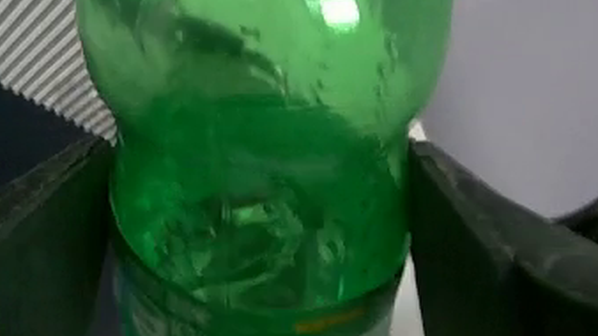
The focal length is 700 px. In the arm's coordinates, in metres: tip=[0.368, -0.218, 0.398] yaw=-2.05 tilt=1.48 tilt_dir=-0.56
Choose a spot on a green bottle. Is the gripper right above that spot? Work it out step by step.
Green bottle: pixel (262, 15)
Spot straight below the gripper: (257, 153)
Offset right in the picture ≈ -0.031 m
Offset up in the picture ≈ -0.003 m
Picture right, in the arm's axes = (cos(yaw), sin(yaw)) = (cos(-2.05), sin(-2.05)) = (-0.461, -0.887)
Picture up, in the arm's axes = (-sin(yaw), cos(yaw)) = (0.887, -0.461)
Move = offset right · picture right + offset up · picture up = -0.031 · (-0.461, -0.887) + (-0.003) · (0.887, -0.461) = (0.012, 0.029) m
New position = tip + move = (0.368, -0.218) + (0.012, 0.029) = (0.380, -0.189) m
Length of the move = √(0.012² + 0.029²) = 0.031 m
Lined up (within 0.02 m)? 0.031 ≥ 0.02, so no
